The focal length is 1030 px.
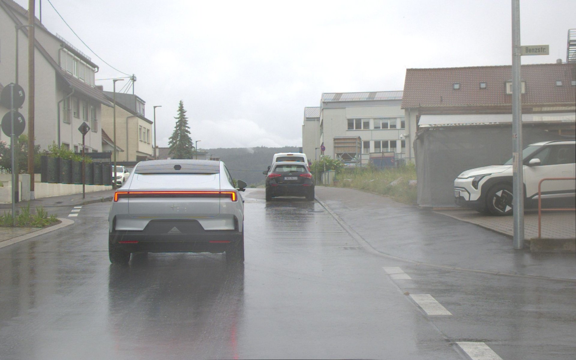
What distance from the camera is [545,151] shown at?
22157 mm

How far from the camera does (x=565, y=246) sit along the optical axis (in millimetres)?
15094

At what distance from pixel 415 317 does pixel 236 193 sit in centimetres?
513

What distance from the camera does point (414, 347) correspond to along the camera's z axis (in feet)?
27.4

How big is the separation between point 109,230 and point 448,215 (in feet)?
34.0

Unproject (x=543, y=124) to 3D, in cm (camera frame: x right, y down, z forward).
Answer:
(621, -125, 2476)

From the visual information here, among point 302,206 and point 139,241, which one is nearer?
point 139,241

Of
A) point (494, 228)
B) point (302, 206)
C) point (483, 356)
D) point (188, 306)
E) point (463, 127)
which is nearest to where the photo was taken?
point (483, 356)

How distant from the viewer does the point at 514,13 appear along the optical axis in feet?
51.0

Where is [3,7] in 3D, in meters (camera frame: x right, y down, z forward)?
(-16.53, -9.81, 60.22)

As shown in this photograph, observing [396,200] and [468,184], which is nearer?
[468,184]

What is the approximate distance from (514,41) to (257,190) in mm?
4632

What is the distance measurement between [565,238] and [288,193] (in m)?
25.5

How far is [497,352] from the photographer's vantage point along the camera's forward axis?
806cm

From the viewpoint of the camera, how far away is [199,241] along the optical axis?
14.1m

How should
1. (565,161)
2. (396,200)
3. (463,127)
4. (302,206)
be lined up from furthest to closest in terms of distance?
1. (302,206)
2. (396,200)
3. (463,127)
4. (565,161)

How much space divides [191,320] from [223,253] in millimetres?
1009

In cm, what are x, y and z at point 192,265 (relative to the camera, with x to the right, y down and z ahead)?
(-129, 122, 1414)

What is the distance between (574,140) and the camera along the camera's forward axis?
2215 centimetres

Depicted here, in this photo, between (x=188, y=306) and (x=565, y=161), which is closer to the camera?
(x=188, y=306)

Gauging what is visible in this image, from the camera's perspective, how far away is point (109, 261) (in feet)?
46.0

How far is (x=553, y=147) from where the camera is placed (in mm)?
22170

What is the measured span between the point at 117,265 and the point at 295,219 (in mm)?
22874
